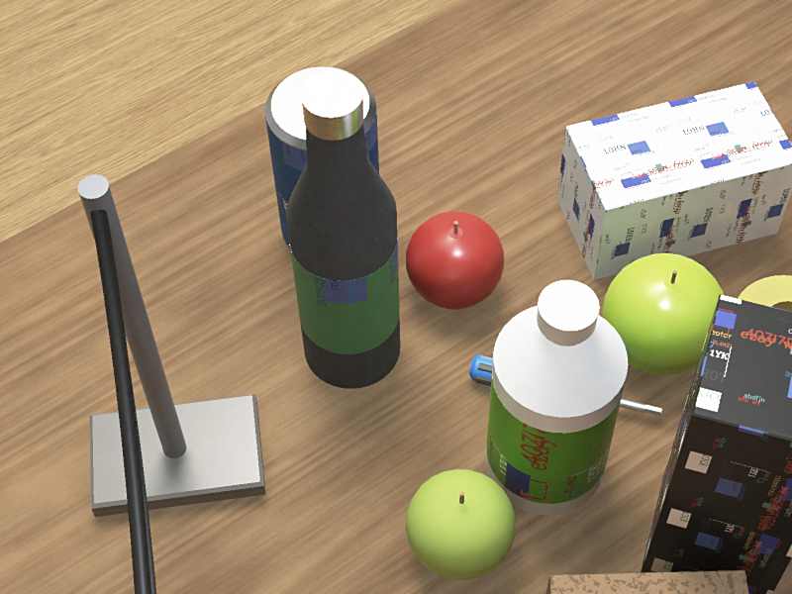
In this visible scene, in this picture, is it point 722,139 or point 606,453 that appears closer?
point 606,453

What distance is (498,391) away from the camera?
2.395 ft

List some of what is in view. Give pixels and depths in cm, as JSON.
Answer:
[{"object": "box", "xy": [675, 178], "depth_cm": 84.6}]

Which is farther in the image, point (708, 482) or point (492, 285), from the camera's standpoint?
point (492, 285)

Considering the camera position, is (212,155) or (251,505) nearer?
(251,505)

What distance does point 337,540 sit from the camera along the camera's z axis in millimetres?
796

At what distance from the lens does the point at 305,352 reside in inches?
33.68

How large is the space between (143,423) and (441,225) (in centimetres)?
21.5

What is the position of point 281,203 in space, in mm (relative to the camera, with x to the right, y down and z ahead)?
(-72, -59, 872)

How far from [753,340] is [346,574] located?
27.6cm

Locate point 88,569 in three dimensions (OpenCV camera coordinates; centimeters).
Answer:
(-17.4, 15.4, 78.9)

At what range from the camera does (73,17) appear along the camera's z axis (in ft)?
7.000

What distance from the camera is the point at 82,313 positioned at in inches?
34.93

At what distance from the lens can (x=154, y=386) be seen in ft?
2.440

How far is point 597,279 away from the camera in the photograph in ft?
2.937

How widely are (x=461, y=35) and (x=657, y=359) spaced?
325 millimetres

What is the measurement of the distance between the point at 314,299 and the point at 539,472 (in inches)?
6.19

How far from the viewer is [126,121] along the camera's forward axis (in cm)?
201.3
